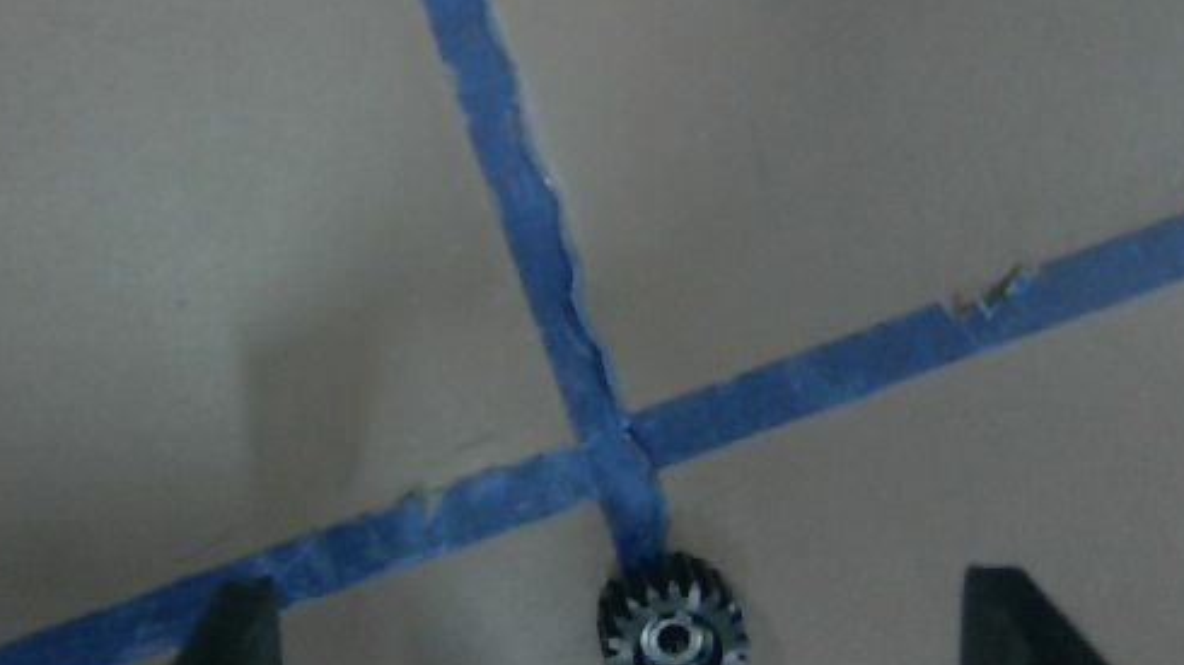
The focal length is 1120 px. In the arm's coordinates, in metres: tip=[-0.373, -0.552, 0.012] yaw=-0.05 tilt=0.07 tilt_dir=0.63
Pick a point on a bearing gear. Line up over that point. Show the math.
Bearing gear: pixel (672, 625)
Where the gripper would land: (601, 559)
Offset right in the picture ~ 0.009 m
Offset up in the picture ~ -0.008 m
Picture right, in the arm's axes = (cos(yaw), sin(yaw)) = (cos(-0.05), sin(-0.05)) = (0.999, -0.050)
Picture up, in the arm's axes = (-sin(yaw), cos(yaw)) = (0.050, 0.999)
Move = offset right * picture right + offset up * picture up = 0.009 * (0.999, -0.050) + (-0.008) * (0.050, 0.999) = (0.009, -0.008) m
Target = tip + move = (-0.373, -0.552) + (0.009, -0.008) = (-0.364, -0.560) m
Length of the move = sqrt(0.009**2 + (-0.008)**2) = 0.012 m
Already lined up (within 0.02 m)? 0.012 < 0.02, so yes
